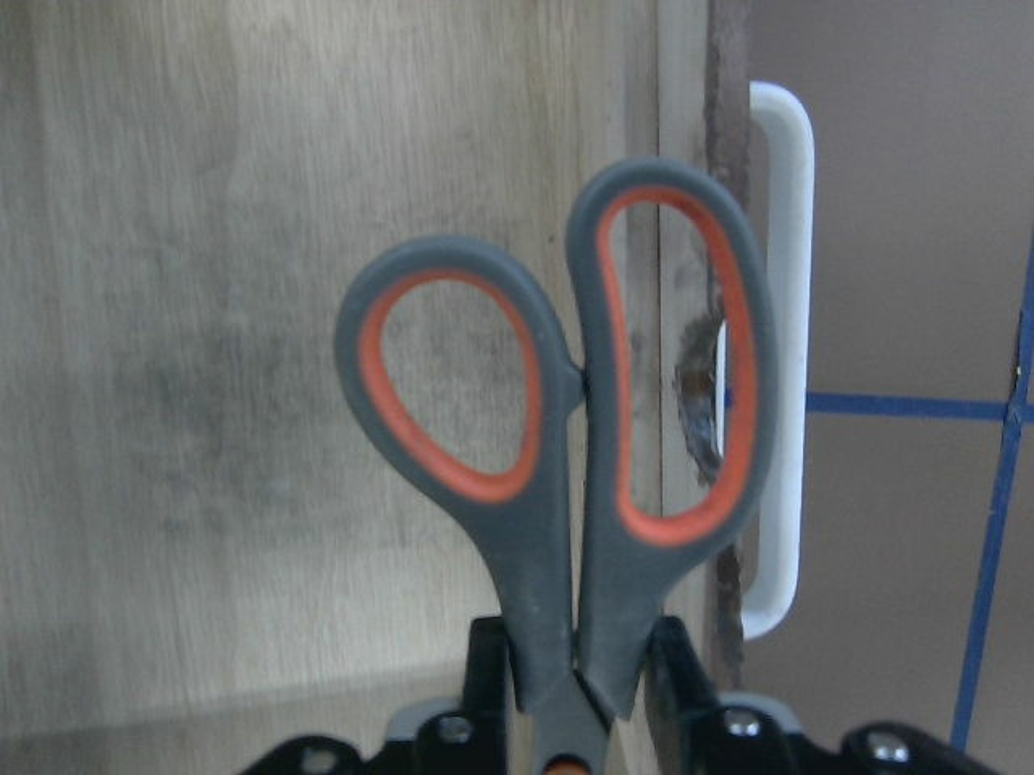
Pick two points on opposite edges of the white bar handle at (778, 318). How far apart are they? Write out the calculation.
True size ≈ 16.1 cm
Endpoints: (774, 626), (782, 88)
Size in the image = √((782 − 774)² + (626 − 88)²) = 538 px
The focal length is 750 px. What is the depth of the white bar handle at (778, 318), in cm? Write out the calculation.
Depth = focal length × true size / size in the image = 750 × 16.1 / 538 = 22.4 cm
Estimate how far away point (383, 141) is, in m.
0.222
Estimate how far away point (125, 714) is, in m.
0.236
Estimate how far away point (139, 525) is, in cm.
22.6
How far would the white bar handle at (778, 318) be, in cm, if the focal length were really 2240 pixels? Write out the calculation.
Depth = focal length × true size / size in the image = 2240 × 16.1 / 538 = 67.0 cm
